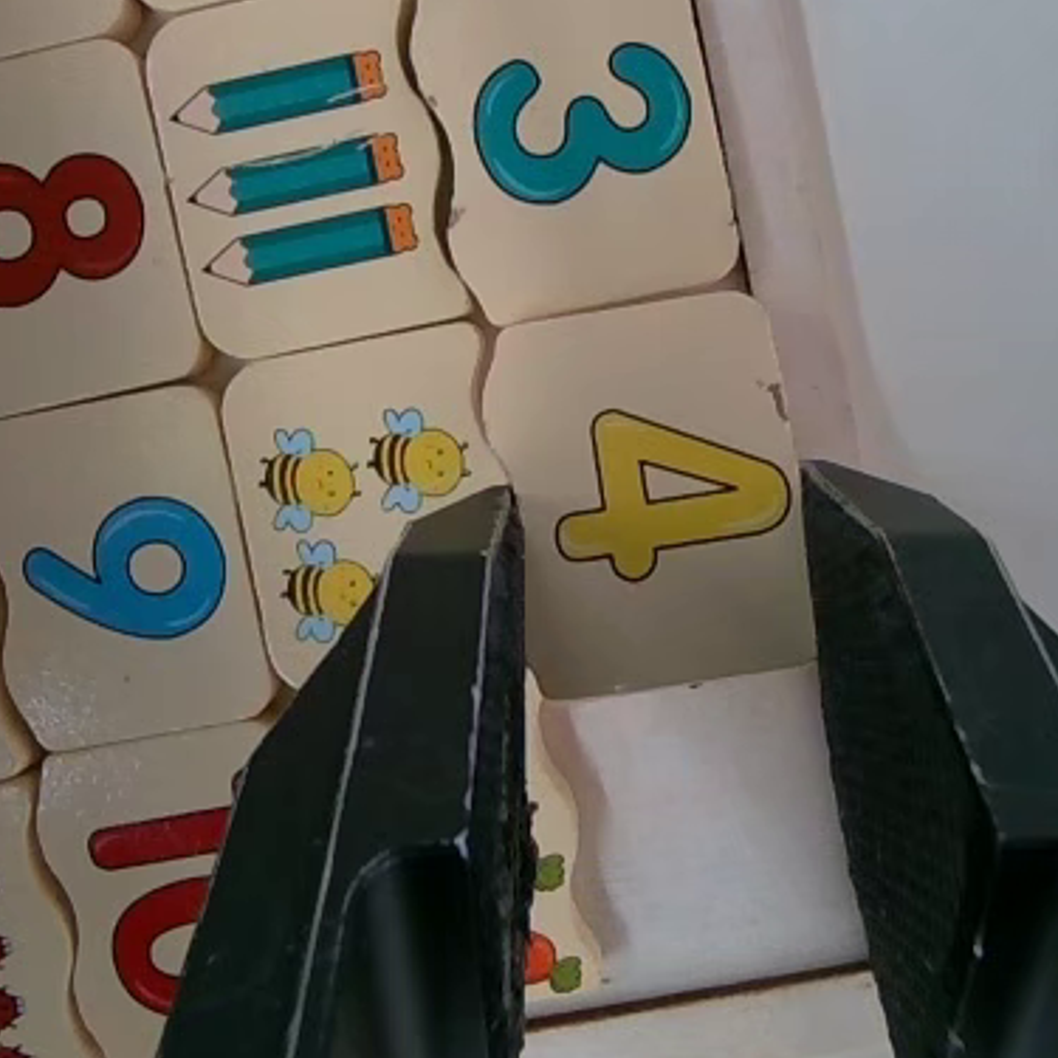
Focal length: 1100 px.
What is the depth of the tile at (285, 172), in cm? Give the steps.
Physical size ≈ 2.7 cm
Edges: (174, 196), (436, 140)
Size in pixels = √((436 - 174)² + (196 - 140)²) = 268 px
Distance from the camera = focal length × physical size / size in pixels = 1100 × 2.7 / 268 = 11.1 cm
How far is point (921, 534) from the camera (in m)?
0.08
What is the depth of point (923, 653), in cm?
7.0
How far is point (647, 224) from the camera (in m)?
0.11
